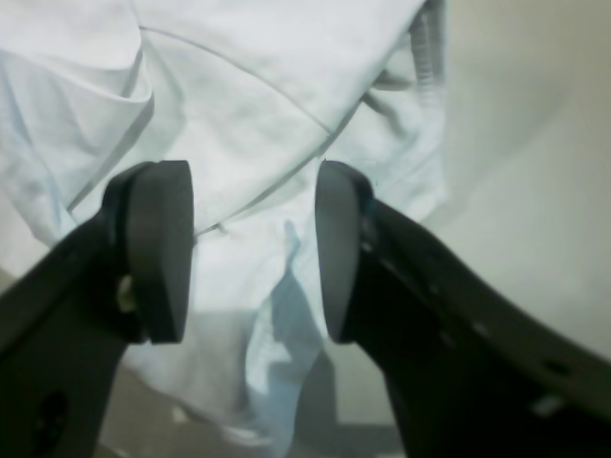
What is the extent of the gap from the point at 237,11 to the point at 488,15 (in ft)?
0.399

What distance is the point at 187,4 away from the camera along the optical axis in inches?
7.10

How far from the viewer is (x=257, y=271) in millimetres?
179

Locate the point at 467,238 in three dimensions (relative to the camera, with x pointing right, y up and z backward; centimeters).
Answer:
(7.8, -0.4, -21.2)

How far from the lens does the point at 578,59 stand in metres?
0.212

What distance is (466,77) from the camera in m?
0.209

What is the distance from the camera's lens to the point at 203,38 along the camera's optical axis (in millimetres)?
174

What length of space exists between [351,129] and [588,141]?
0.397 feet

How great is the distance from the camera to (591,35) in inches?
8.34

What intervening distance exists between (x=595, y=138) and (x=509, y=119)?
0.042 meters

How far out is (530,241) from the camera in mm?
213

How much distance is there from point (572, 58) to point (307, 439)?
22.7cm

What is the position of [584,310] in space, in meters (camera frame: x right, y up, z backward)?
(0.134, -0.039, -0.215)

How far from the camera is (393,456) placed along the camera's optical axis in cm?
21.8

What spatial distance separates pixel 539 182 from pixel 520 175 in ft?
0.033

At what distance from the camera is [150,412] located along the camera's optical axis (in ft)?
0.688

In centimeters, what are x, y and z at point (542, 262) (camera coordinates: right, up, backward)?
(11.4, -1.6, -21.4)

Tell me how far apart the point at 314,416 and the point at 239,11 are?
193mm
